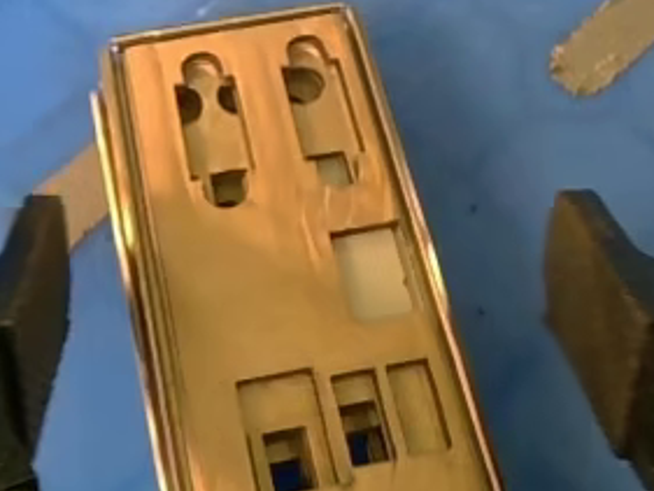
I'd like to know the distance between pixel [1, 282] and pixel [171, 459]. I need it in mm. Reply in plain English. Measured point to point, pixel [1, 282] and pixel [171, 459] are 40 millimeters apart.
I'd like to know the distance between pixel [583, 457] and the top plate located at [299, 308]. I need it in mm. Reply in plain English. Measured point to point, pixel [583, 457] and the top plate located at [299, 308] are 53 millimeters apart.
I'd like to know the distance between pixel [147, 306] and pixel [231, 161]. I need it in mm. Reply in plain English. Measured point to point, pixel [147, 306] and pixel [231, 161] are 30 millimeters apart.
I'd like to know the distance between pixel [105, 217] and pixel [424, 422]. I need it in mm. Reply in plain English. Measured point to point, pixel [105, 217] and pixel [424, 422] are 71 millimeters apart.
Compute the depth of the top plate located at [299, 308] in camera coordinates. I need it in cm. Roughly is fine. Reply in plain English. The range from the camera to the top plate located at [299, 308] is 16 centimeters.
